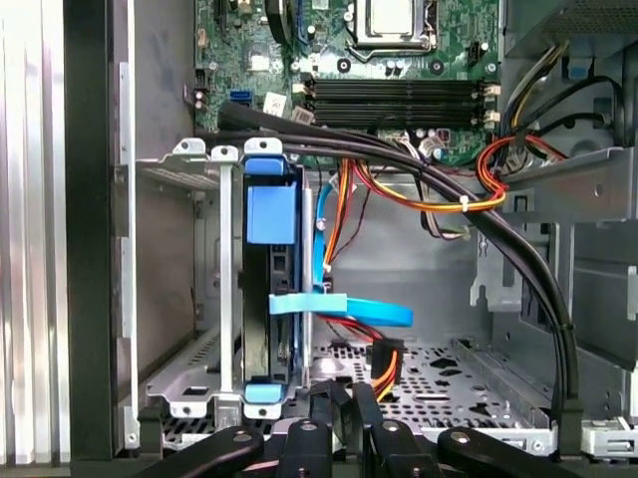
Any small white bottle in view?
no
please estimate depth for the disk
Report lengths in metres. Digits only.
0.187
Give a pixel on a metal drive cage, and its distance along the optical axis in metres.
(x=189, y=299), 0.316m
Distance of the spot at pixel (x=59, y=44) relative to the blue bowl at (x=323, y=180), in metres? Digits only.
not in this picture
